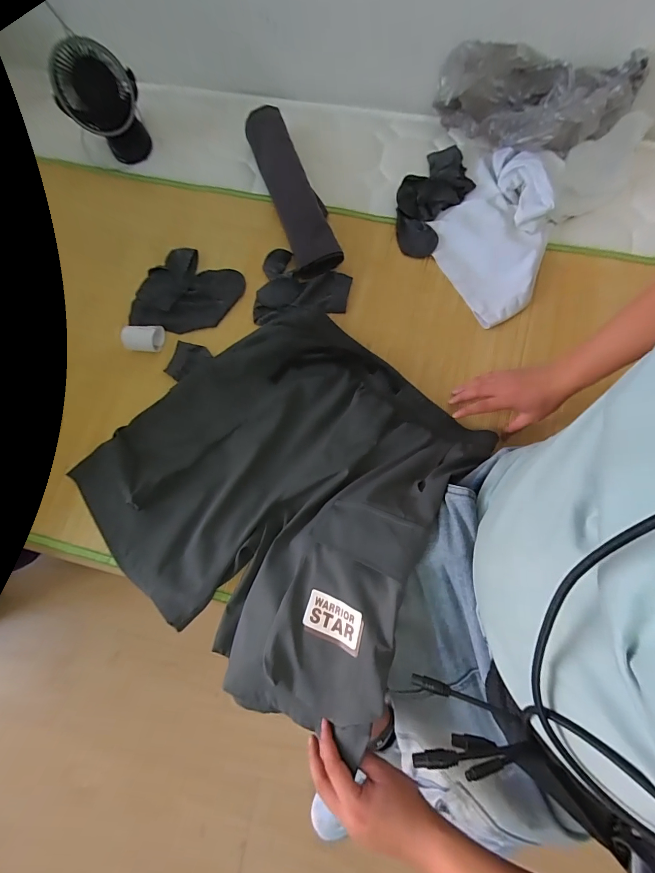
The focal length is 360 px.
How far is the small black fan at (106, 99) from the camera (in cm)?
71.7
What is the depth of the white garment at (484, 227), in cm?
64.7
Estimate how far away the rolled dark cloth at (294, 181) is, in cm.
69.4
